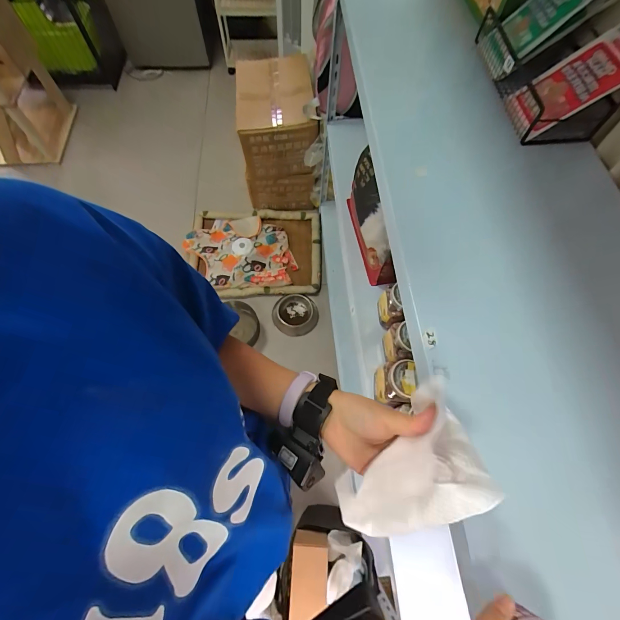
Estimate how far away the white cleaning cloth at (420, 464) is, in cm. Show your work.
Endpoints: (342, 519), (474, 448)
True span: about 12.4 cm
Apparent span = sqrt((474 - 342)^2 + (519 - 448)^2) = 150 px
Focal length: about 320 px
Distance = focal length * true span / apparent span = 320 * 12.4 / 150 = 26.5 cm
